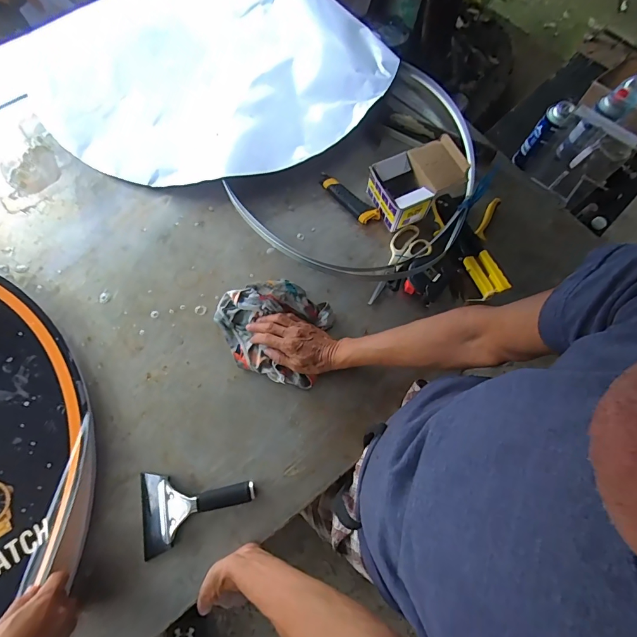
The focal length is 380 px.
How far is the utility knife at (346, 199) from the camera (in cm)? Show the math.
Edge pixels: (321, 180), (378, 220)
Real size across the line of sight ≈ 14.6 cm
Size in pixels = √((378 - 321)² + (220 - 180)²) = 70 px
Distance from the camera = focal length × real size / size in pixels = 380 × 14.6 / 70 = 79.3 cm
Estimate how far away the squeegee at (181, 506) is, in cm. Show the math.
Edge pixels: (141, 495), (256, 495)
Real size across the line of sight ≈ 17.8 cm
Size in pixels = 256 - 141 = 115 px
Distance from the camera = focal length × real size / size in pixels = 380 × 17.8 / 115 = 58.8 cm
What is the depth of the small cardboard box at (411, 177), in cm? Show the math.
Edge pixels: (372, 202), (467, 160)
Real size across the line of sight ≈ 20.8 cm
Size in pixels = √((467 - 372)² + (202 - 160)²) = 104 px
Distance from the camera = focal length × real size / size in pixels = 380 × 20.8 / 104 = 76.0 cm
